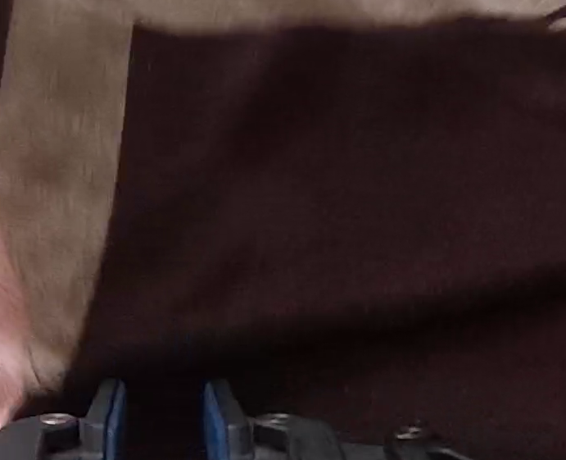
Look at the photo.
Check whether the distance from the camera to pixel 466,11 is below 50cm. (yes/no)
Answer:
Yes.
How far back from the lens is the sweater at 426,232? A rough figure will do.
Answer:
18cm.
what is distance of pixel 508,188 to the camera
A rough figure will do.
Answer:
19cm.
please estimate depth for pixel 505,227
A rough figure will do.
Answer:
18cm.
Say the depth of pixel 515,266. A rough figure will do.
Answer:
18cm.
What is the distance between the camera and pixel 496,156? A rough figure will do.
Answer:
20cm.
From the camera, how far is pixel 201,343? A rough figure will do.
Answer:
16cm.
